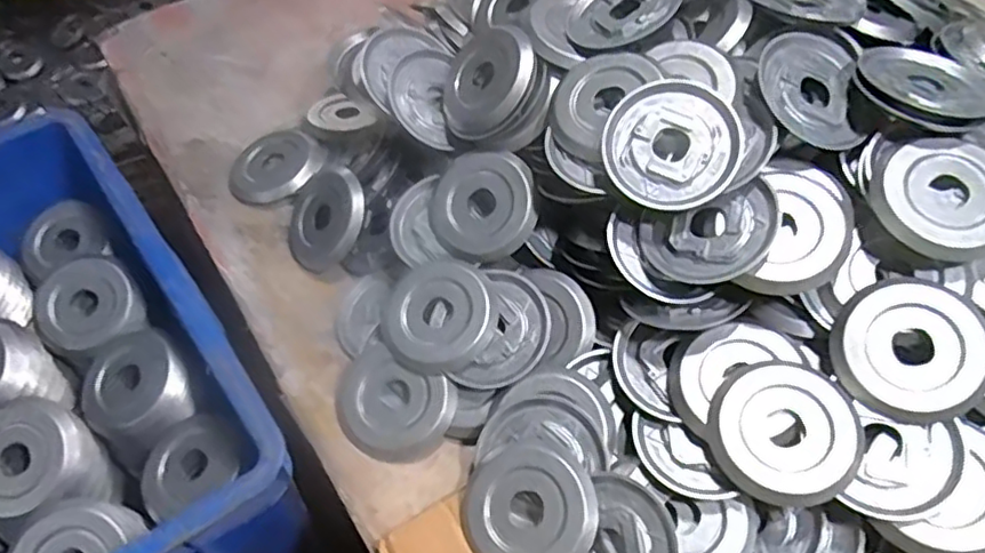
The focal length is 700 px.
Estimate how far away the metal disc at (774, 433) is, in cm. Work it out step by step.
Edge pixels: (704, 434), (864, 433)
Actual size ≈ 9.4 cm
Apparent size = √((864 − 704)² + (434 − 433)²) = 160 px
Distance from the camera = focal length × actual size ÷ apparent size = 700 × 9.4 ÷ 160 = 41.1 cm
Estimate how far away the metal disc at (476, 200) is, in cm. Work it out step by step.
Edge pixels: (484, 151), (484, 261)
Actual size ≈ 8.2 cm
Apparent size = 261 − 151 = 110 px
Distance from the camera = focal length × actual size ÷ apparent size = 700 × 8.2 ÷ 110 = 52.2 cm
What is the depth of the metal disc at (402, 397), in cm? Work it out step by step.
Edge pixels: (339, 380), (443, 436)
Actual size ≈ 8.3 cm
Apparent size = √((443 − 339)² + (436 − 380)²) = 118 px
Distance from the camera = focal length × actual size ÷ apparent size = 700 × 8.3 ÷ 118 = 49.2 cm
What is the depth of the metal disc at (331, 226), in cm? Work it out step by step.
Edge pixels: (347, 168), (304, 268)
Actual size ≈ 9.0 cm
Apparent size = √((347 − 304)² + (268 − 168)²) = 109 px
Distance from the camera = focal length × actual size ÷ apparent size = 700 × 9.0 ÷ 109 = 57.8 cm
